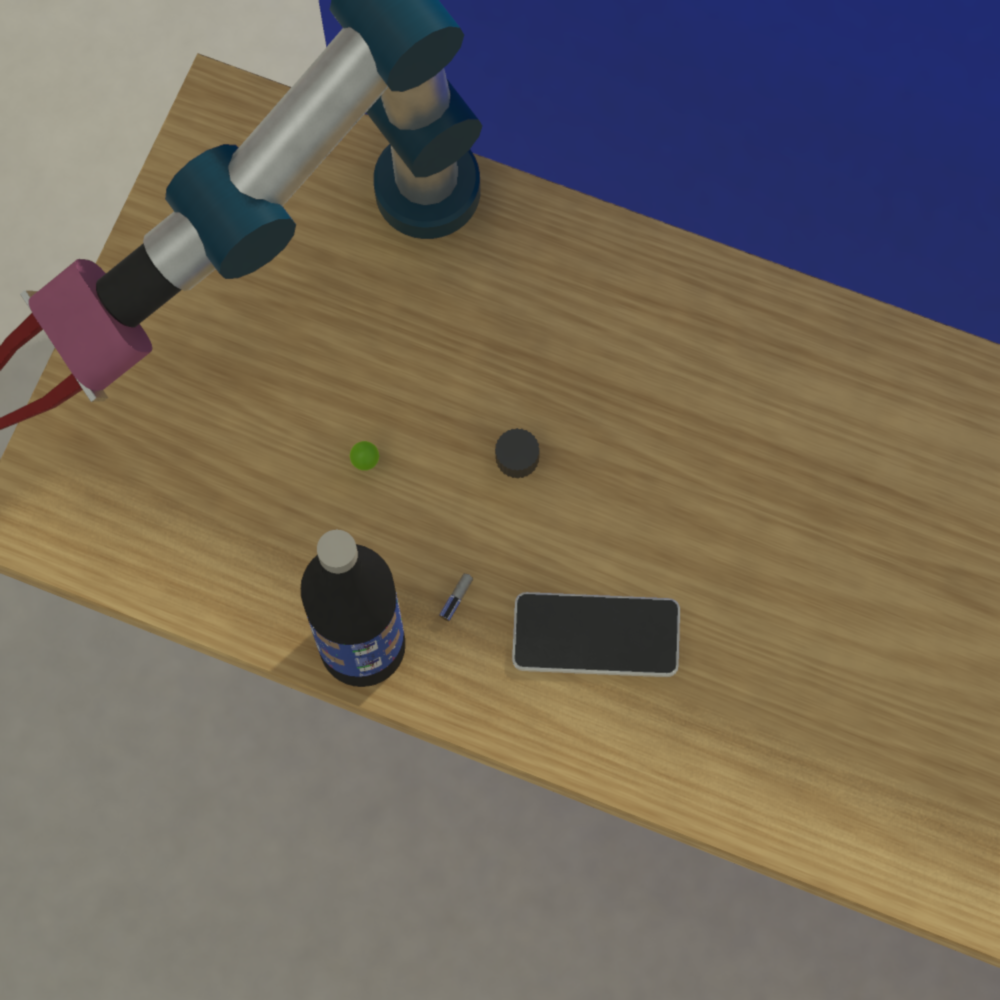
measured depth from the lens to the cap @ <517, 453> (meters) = 2.24
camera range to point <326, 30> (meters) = 2.83
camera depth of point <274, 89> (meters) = 2.38
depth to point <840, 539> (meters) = 2.24
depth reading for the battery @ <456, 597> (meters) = 2.21
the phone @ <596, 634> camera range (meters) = 2.21
